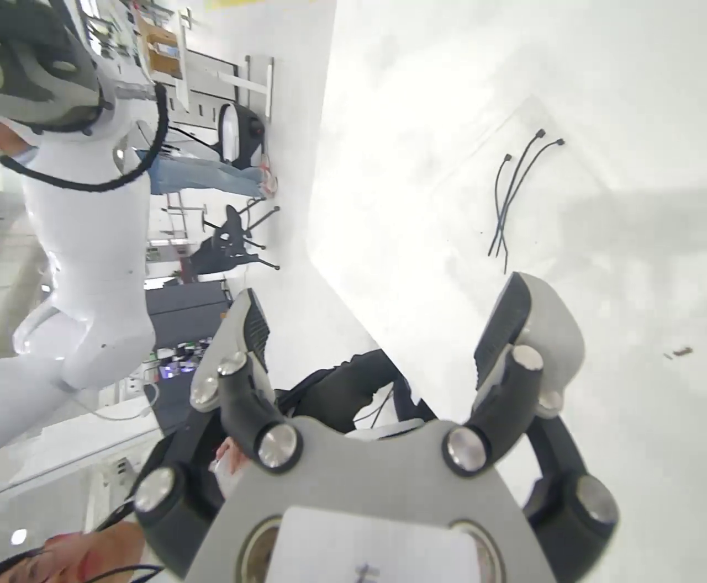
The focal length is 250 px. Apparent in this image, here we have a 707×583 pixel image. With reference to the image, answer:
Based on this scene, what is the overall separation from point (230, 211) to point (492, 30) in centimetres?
269.8

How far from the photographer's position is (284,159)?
2.217 metres

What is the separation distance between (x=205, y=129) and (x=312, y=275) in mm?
2434

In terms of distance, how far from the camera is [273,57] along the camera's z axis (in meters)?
2.112

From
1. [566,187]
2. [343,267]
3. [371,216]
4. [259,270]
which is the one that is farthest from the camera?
[259,270]

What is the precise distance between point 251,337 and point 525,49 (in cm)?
25.9

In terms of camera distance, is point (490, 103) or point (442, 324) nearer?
point (490, 103)

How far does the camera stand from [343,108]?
1.143 ft

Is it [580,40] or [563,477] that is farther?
[580,40]

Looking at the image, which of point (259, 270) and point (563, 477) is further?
point (259, 270)

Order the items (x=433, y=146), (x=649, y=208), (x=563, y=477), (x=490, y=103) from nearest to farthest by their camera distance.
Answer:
1. (x=563, y=477)
2. (x=649, y=208)
3. (x=490, y=103)
4. (x=433, y=146)

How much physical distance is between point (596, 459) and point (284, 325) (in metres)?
2.788

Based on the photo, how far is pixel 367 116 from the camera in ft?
1.024

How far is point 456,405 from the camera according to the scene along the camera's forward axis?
25.9 cm

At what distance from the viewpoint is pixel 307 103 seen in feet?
5.891

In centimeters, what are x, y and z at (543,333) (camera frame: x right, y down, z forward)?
(5.2, 1.9, 7.6)

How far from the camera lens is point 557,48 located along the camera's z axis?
16.5cm

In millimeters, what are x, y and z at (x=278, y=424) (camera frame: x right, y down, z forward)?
(-25, 39, 63)

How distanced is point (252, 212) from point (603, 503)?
341.3cm

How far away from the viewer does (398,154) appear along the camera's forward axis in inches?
11.06

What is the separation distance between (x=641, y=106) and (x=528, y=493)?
0.296 metres

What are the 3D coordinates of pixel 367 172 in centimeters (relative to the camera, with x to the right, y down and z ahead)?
(-1.0, -13.2, 32.4)

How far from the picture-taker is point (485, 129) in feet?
0.674
